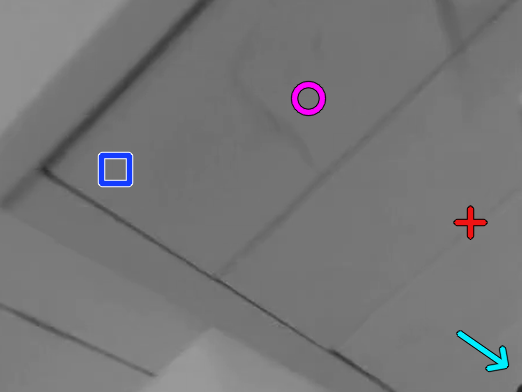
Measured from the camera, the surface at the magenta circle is 228 mm away.
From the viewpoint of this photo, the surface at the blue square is 219 mm away.
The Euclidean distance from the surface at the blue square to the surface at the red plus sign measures 148 mm.
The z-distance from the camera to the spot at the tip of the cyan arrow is 355 mm.
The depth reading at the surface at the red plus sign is 286 mm.
